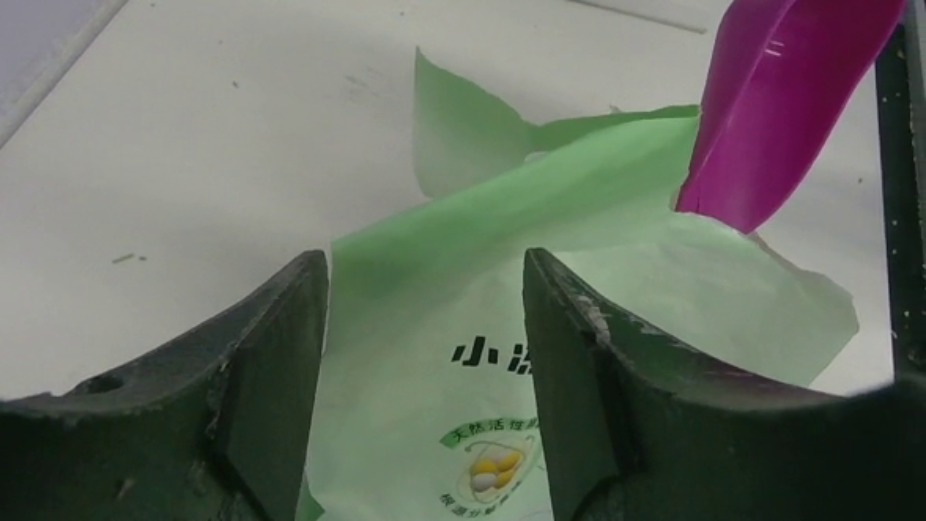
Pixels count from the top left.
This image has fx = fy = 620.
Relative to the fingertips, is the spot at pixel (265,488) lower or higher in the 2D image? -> Lower
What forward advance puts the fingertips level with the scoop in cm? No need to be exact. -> 11 cm
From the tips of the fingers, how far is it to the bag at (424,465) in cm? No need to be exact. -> 9 cm
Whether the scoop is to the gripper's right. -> Yes
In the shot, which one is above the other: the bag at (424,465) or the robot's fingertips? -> The robot's fingertips
